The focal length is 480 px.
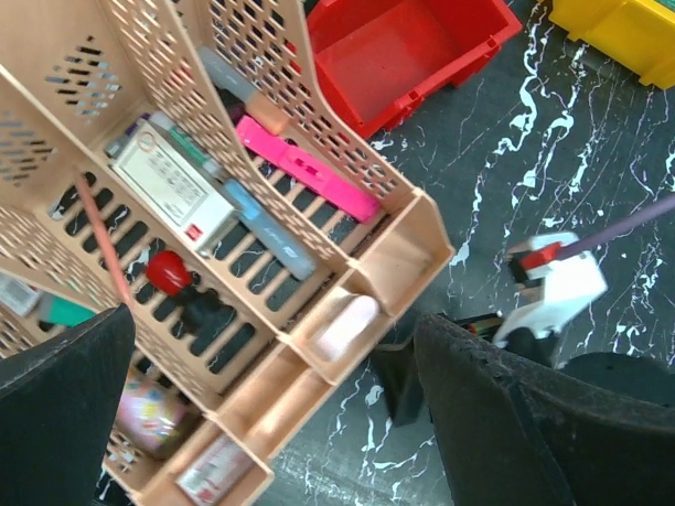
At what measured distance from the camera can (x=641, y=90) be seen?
549 mm

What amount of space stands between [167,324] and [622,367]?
13.75 inches

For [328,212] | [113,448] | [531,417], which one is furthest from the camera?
[328,212]

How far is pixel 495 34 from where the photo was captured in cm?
44.0

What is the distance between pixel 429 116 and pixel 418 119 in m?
0.01

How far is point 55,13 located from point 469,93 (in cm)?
39.3

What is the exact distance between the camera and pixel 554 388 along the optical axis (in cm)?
8.7

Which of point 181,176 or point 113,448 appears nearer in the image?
point 113,448

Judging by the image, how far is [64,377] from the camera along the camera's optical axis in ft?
0.31

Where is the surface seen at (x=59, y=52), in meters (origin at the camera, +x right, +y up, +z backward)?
(-0.193, 0.140, -0.308)

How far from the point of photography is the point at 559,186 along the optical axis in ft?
1.70

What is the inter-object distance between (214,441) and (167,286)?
0.14 m

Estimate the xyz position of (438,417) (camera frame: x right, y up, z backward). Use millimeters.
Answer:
(26, -43, -129)

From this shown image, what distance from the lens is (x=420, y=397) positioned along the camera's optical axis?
1.182 ft

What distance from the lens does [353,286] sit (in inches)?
16.50

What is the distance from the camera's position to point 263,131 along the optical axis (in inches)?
18.09

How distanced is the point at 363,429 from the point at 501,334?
0.19 meters

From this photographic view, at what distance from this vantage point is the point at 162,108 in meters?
0.41

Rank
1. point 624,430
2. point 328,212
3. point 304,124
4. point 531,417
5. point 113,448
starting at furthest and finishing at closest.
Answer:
point 328,212, point 304,124, point 113,448, point 531,417, point 624,430

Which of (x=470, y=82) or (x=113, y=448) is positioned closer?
(x=113, y=448)

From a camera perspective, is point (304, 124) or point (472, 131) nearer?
point (304, 124)

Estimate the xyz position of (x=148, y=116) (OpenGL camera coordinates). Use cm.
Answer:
(-17.2, 12.4, -41.5)

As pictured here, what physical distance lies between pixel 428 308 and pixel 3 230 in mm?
369
